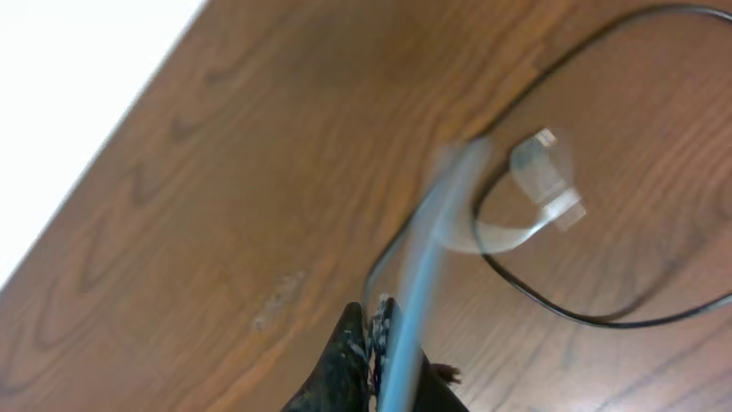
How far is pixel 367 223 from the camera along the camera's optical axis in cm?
35.9

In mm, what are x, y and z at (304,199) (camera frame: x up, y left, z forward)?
(5, 59, 381)

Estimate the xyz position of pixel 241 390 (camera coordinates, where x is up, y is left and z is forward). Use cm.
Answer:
(-19.5, 12.6, 38.6)

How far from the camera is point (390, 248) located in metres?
0.35

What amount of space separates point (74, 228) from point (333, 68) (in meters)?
0.39

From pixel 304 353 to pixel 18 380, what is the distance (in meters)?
0.41

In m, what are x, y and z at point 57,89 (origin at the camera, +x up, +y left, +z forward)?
(0.116, 0.310, 0.373)

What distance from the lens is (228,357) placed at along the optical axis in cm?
39.3

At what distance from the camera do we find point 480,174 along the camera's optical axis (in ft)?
1.09

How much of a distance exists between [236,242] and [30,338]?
33.6cm

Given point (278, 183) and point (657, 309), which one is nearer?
point (657, 309)

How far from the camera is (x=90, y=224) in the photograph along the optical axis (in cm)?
46.4

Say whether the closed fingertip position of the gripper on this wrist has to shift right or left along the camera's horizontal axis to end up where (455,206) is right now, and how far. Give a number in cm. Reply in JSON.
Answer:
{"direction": "right", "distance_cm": 8.4}

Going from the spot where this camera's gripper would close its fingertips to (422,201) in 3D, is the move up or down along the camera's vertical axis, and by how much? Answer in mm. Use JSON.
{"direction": "up", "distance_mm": 37}

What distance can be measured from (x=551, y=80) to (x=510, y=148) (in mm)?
67

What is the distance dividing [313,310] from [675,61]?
1.240 feet

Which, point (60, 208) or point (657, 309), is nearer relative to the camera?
point (657, 309)

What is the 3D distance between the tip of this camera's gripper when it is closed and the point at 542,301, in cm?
26.5

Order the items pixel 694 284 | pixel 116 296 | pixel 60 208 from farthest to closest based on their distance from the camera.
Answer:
1. pixel 60 208
2. pixel 116 296
3. pixel 694 284

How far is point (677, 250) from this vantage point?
0.28 meters

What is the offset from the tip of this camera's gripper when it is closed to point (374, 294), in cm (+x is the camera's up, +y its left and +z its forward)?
(-5.1, -1.2, 25.7)

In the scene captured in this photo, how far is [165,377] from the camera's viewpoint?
415mm

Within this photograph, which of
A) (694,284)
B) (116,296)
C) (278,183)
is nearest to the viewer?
(694,284)

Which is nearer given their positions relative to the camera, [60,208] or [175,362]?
[175,362]

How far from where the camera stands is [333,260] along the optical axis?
367 mm

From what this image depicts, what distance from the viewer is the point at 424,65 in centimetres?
35.4

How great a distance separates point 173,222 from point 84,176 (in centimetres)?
15.6
